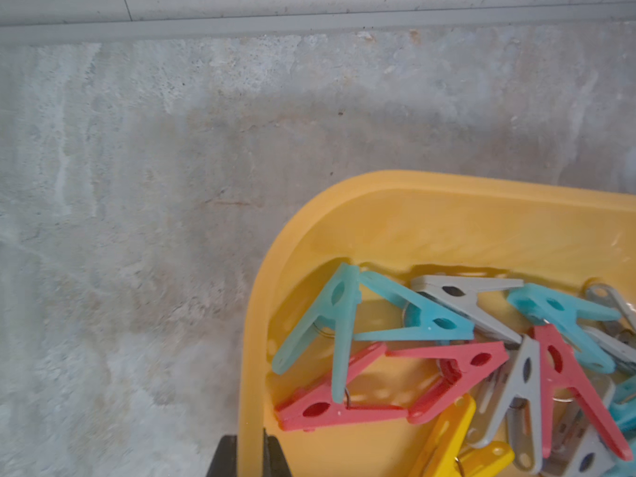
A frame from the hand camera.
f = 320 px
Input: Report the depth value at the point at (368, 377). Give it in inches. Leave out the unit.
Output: 5.5
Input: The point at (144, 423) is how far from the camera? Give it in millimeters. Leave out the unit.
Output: 128
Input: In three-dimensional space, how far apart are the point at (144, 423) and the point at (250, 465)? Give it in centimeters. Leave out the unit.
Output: 9.5
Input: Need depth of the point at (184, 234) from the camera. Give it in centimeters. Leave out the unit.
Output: 15.1
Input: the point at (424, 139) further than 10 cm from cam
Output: Yes.
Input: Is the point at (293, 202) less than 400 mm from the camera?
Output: Yes.
